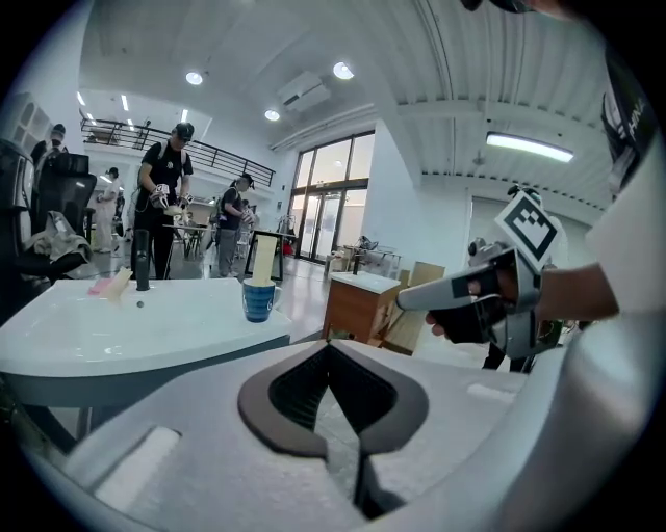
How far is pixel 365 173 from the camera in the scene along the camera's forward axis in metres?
4.084

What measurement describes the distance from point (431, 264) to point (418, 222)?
920 millimetres

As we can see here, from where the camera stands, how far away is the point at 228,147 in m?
4.336

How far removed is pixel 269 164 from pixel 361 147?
157.99 inches

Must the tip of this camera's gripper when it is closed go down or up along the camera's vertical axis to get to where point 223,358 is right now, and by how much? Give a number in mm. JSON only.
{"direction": "down", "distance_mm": 131}

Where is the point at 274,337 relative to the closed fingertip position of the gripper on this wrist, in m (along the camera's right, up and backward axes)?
(-0.142, -0.119, -0.224)

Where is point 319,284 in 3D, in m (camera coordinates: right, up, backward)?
(-0.211, -0.362, -2.729)

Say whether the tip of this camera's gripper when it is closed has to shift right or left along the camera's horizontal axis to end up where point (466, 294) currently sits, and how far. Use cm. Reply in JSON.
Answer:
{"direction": "right", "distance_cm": 13.6}

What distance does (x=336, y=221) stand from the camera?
461.8 cm

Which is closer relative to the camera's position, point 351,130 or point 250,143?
point 351,130

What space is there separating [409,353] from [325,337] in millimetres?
946

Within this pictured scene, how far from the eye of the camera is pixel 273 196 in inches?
236.21

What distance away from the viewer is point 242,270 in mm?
2518

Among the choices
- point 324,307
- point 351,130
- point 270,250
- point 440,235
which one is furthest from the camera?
point 351,130

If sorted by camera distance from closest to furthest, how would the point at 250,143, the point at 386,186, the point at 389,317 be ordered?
1. the point at 389,317
2. the point at 386,186
3. the point at 250,143

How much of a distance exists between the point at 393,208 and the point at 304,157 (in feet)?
14.575

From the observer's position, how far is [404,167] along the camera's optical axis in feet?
10.320

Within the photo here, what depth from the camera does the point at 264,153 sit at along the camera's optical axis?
5490 millimetres

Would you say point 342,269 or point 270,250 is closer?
point 270,250

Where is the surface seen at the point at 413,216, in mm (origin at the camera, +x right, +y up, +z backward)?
(1770, 1023, -3110)

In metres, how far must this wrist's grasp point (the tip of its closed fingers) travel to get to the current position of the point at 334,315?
1.128

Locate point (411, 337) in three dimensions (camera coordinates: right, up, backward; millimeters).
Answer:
(995, -924, -1738)

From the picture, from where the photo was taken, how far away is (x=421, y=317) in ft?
7.854

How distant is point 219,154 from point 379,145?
5.370m

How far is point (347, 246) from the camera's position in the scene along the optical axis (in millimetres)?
3696

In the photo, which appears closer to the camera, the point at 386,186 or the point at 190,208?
the point at 386,186

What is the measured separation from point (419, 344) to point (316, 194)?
5.036m
